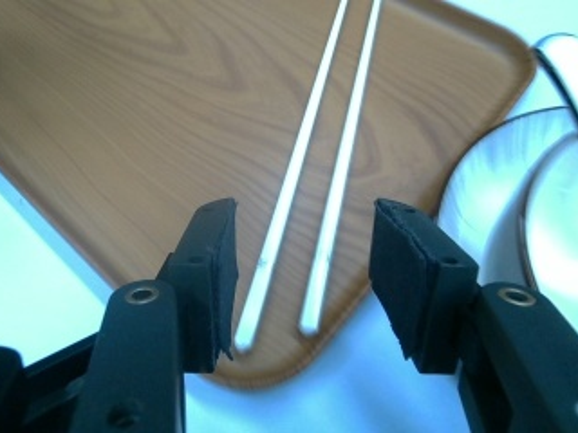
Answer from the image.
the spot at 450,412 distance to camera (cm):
14.9
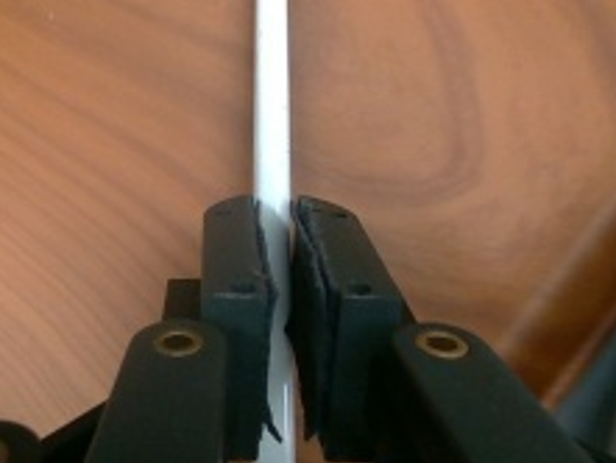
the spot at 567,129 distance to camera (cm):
13.2
